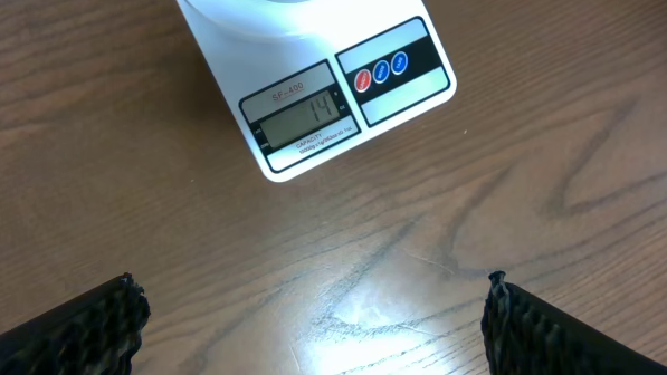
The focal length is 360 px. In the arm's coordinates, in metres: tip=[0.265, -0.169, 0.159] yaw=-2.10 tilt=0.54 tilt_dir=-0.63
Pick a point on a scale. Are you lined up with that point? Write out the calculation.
Scale: pixel (321, 45)
Going straight down, the gripper lands at: (301, 239)
Error right in the image ≈ 0.011 m
Error up in the image ≈ 0.133 m
Image right, in the arm's axes = (cos(yaw), sin(yaw)) = (cos(-2.10), sin(-2.10)) = (-0.505, -0.863)
Image up, in the arm's axes = (-sin(yaw), cos(yaw)) = (0.863, -0.505)
Move = error right × image right + error up × image up = 0.011 × (-0.505, -0.863) + 0.133 × (0.863, -0.505) = (0.109, -0.077) m
New position = tip + move = (0.265, -0.169) + (0.109, -0.077) = (0.374, -0.246) m
Length of the move = √(0.109² + (-0.077)²) = 0.133 m
Lined up (within 0.02 m)? 0.133 ≥ 0.02, so no
